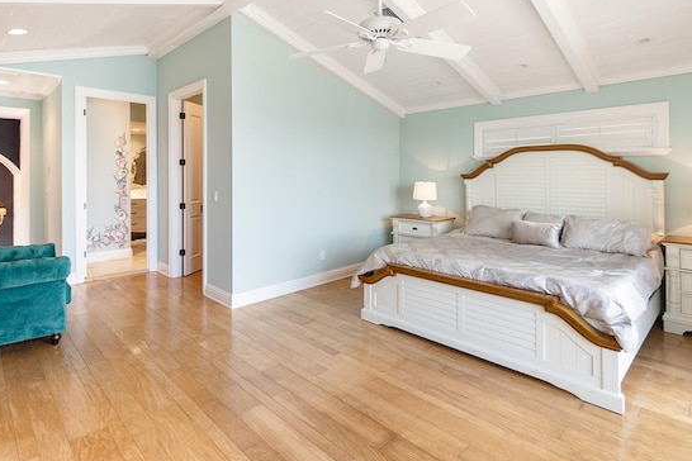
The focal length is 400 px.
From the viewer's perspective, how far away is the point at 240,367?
2.81 m

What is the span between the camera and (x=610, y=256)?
3.50 m

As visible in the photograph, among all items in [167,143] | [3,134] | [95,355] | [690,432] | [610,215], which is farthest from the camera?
[3,134]

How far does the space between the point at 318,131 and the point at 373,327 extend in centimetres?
247

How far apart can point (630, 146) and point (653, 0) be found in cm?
151

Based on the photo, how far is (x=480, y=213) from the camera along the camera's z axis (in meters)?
4.74

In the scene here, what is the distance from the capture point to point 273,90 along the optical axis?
430 centimetres

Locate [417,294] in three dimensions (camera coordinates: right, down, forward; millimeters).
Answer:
(588, 527, 3383)

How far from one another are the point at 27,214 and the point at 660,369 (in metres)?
8.34

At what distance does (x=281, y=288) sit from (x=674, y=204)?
4.00m

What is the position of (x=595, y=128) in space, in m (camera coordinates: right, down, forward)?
(2.65, -1.10, 4.38)

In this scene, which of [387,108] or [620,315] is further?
[387,108]

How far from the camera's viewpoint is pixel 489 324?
2963mm

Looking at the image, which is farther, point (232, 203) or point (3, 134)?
point (3, 134)

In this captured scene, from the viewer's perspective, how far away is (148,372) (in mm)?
2701

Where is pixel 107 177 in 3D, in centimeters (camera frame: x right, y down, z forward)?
(-386, -85, 626)

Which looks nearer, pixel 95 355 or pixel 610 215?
pixel 95 355

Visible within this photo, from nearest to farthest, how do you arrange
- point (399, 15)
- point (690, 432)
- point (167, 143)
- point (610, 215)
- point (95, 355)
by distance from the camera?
1. point (690, 432)
2. point (95, 355)
3. point (399, 15)
4. point (610, 215)
5. point (167, 143)

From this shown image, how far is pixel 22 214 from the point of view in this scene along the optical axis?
6.69m

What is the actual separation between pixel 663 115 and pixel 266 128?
12.9ft

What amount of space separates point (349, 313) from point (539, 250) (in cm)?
185

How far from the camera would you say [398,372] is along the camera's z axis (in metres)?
2.80

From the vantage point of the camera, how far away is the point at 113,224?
642cm
